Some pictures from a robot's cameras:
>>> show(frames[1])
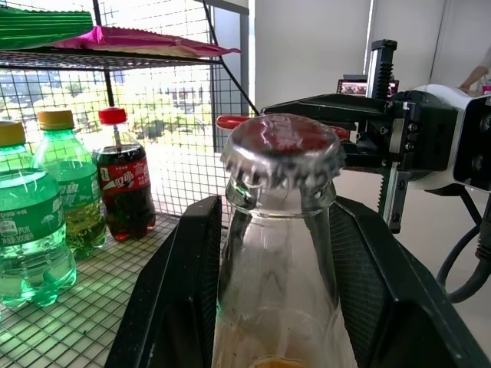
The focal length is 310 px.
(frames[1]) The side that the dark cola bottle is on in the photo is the left.
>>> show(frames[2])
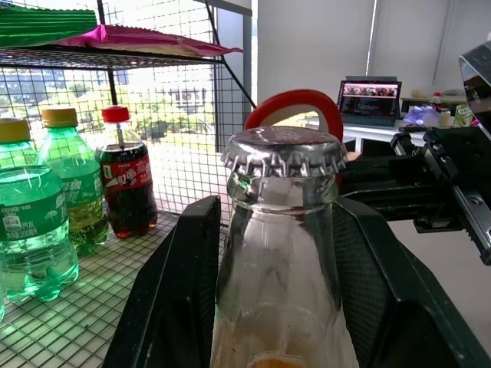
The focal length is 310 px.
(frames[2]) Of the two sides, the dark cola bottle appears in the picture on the left.
